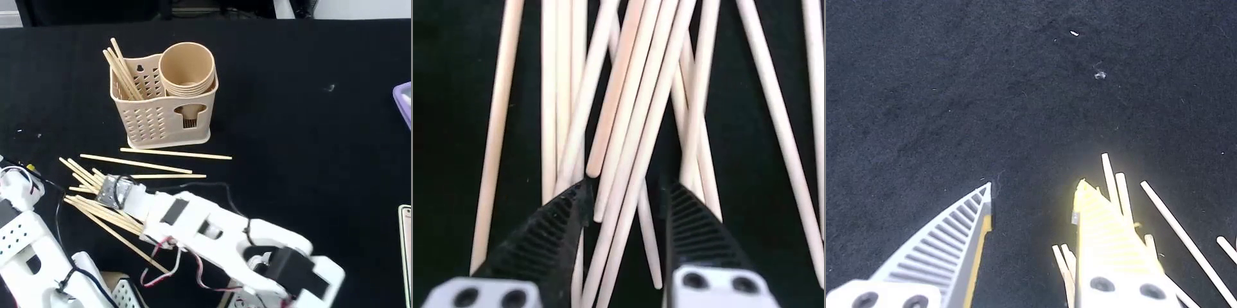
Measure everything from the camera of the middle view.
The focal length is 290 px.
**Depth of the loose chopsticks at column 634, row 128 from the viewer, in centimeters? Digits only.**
11.9

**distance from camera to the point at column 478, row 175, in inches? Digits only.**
4.8

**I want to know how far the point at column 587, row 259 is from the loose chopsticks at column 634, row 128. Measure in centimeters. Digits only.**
6.3

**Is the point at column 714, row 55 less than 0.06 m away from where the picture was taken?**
no

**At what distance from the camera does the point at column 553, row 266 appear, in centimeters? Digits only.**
8.6

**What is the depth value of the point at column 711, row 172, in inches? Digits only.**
4.8

